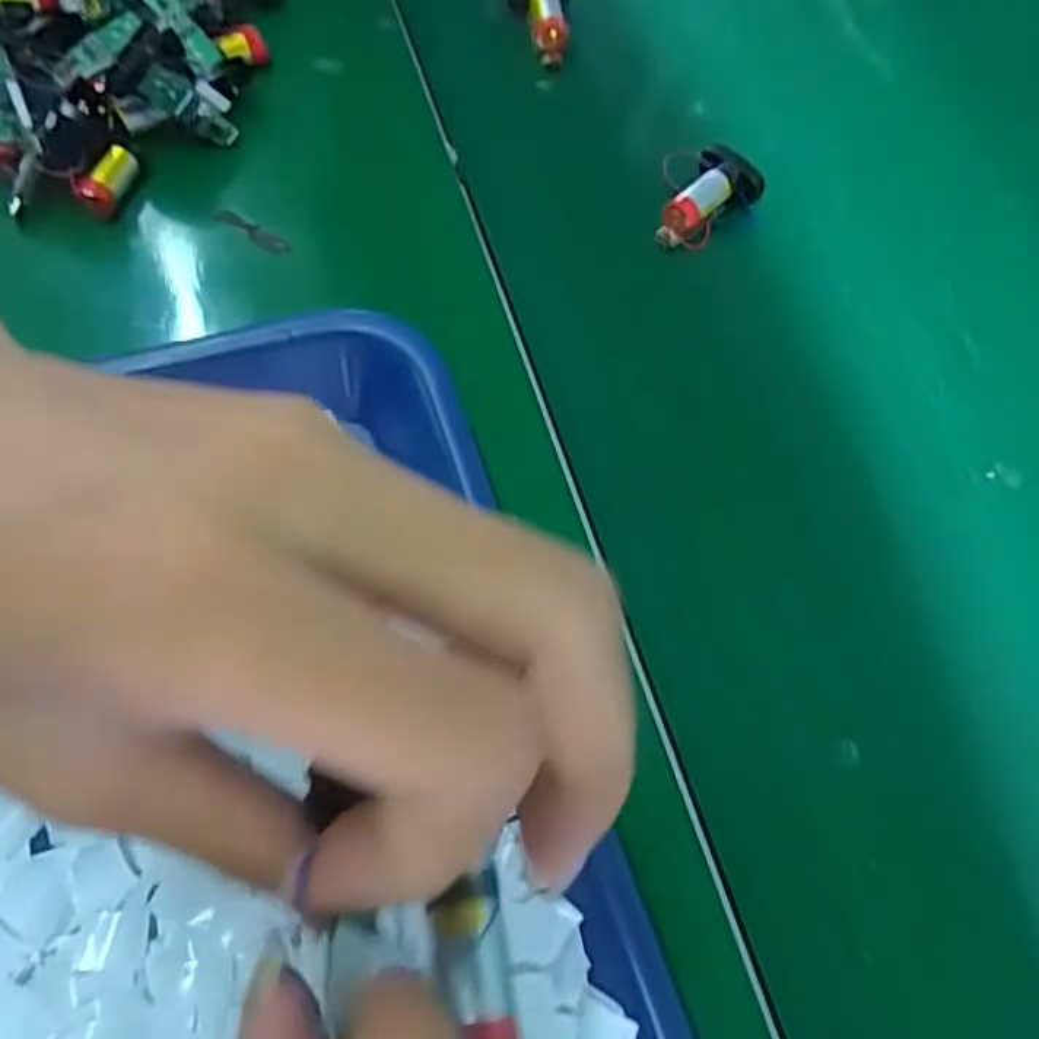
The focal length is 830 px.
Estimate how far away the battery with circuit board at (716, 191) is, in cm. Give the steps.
Opposite edges: (667, 184), (765, 184)
Actual span ≈ 4.5 cm
Span in pixels = 765 − 667 = 98 px
Depth = focal length × actual span / span in pixels = 830 × 4.5 / 98 = 38.1 cm
